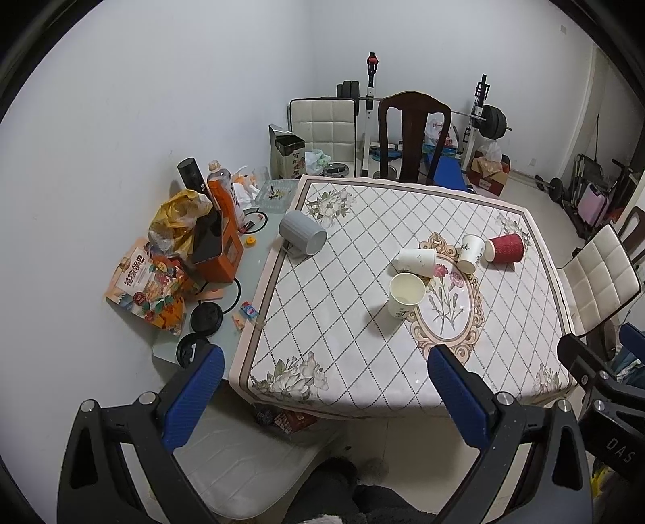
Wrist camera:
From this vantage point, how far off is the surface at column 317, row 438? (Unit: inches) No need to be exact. 24 inches
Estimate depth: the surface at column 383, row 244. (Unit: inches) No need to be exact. 25 inches
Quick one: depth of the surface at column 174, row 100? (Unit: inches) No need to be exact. 18 inches
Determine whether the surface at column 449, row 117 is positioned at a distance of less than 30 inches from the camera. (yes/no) no
